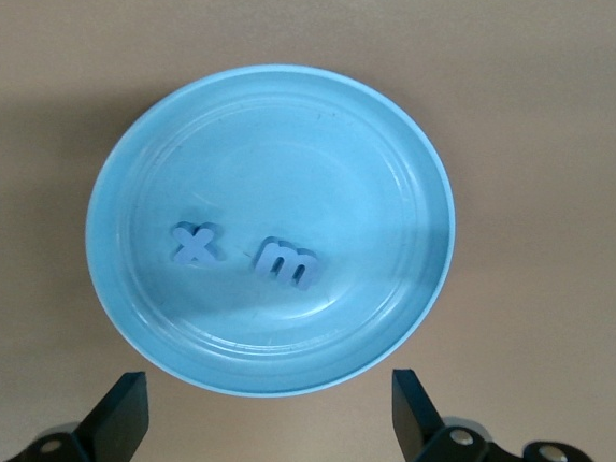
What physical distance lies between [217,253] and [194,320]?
4.7cm

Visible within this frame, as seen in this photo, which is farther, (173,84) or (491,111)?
(491,111)

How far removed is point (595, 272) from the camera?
0.29 m

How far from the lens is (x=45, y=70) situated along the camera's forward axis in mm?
194

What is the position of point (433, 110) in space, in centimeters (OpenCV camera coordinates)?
(6.9, -6.6, 22.8)

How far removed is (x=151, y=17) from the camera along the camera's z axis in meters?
0.19

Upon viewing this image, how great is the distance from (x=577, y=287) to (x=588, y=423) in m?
0.14

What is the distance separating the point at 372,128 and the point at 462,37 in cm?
6.6

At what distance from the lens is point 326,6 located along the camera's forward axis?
0.658ft

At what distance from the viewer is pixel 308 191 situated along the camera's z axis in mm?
234

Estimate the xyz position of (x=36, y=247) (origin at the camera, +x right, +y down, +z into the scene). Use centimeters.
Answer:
(-15.3, 0.9, 22.8)

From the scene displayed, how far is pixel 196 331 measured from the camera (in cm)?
25.6

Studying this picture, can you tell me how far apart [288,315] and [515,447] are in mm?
243

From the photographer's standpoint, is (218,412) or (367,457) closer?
(218,412)

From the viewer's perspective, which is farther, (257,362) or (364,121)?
(257,362)

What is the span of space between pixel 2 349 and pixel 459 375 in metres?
0.31

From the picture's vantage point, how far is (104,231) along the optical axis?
210mm

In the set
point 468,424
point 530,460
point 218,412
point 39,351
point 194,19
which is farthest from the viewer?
point 468,424

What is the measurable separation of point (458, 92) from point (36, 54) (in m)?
0.21

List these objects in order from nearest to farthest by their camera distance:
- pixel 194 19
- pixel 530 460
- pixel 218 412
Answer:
pixel 530 460 < pixel 194 19 < pixel 218 412

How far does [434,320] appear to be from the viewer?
0.29m

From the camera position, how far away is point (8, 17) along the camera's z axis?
183 mm

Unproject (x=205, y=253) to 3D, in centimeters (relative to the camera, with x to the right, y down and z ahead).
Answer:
(-5.9, 1.3, 23.8)
